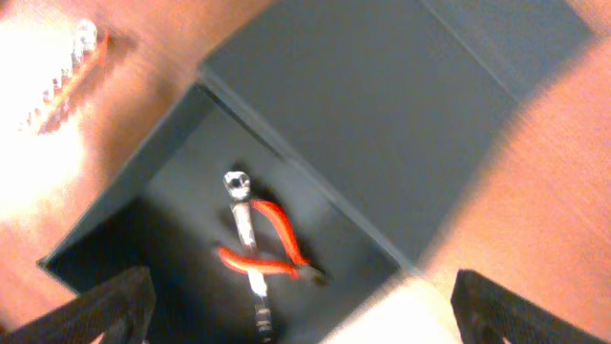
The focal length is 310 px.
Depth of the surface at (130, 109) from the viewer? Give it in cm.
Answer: 28.2 cm
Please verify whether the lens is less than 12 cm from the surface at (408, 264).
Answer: Nope
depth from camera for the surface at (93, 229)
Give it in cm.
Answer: 26.0 cm
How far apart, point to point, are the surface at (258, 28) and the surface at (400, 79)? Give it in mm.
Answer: 112 mm
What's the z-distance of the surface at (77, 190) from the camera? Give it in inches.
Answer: 11.7 in
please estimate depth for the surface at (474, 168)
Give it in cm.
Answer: 23.9 cm
